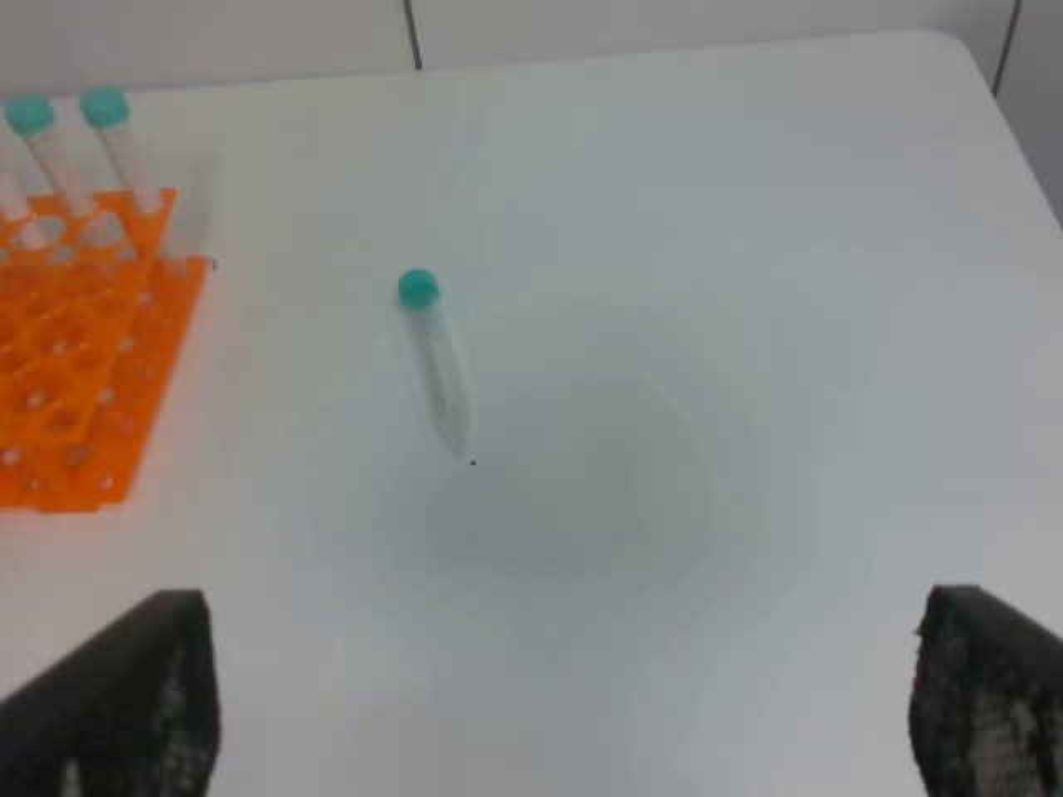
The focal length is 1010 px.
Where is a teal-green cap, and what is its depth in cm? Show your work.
Pixel: (105, 108)
Edges: (82, 113), (125, 102)
Size in the image = √((125 − 82)² + (113 − 102)²) = 44 px
True size ≈ 2.0 cm
Distance = focal length × true size ÷ size in the image = 1010 × 2.0 ÷ 44 = 45.9 cm
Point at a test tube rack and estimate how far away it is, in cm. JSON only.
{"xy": [93, 319], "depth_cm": 46.0}
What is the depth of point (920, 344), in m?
0.49
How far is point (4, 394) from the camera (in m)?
0.43
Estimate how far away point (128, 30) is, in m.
0.67
